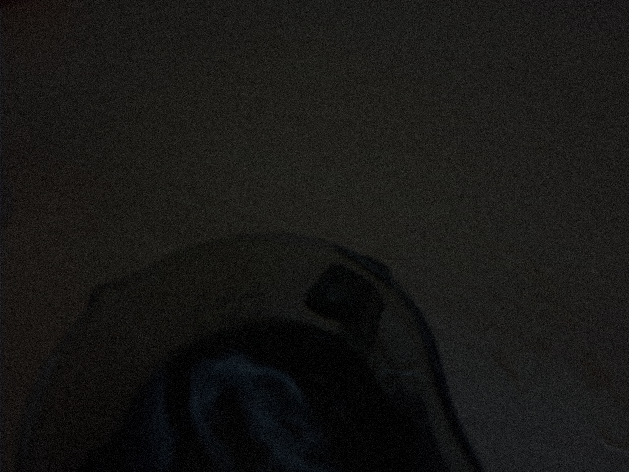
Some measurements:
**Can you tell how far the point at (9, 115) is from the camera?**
257 mm, roughly.

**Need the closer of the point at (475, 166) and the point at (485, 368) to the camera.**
The nearer one is the point at (485, 368).

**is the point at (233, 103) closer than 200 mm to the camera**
no

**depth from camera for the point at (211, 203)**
191 mm from the camera.

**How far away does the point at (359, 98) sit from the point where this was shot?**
Approximately 251 mm.

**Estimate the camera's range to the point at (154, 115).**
About 249 mm from the camera.

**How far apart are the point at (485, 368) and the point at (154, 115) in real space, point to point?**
It comes to 211 mm.

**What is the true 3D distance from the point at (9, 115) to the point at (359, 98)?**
Estimated: 201 mm.

